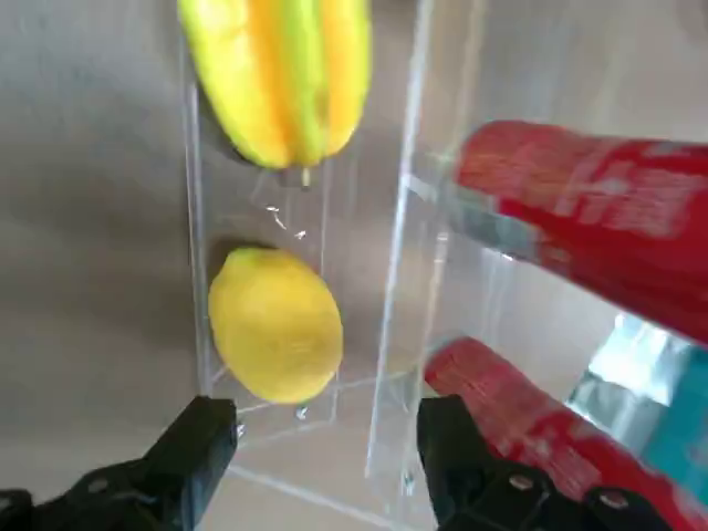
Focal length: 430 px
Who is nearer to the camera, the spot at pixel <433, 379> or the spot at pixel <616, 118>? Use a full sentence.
Comparing the spot at pixel <433, 379> and the spot at pixel <616, 118>, the smaller distance from the camera belongs to the spot at pixel <433, 379>.
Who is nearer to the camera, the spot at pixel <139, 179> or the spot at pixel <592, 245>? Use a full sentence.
Comparing the spot at pixel <139, 179> and the spot at pixel <592, 245>, the smaller distance from the camera belongs to the spot at pixel <592, 245>.
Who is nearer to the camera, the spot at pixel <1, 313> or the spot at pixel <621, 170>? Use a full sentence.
Comparing the spot at pixel <1, 313> and the spot at pixel <621, 170>, the smaller distance from the camera belongs to the spot at pixel <621, 170>.
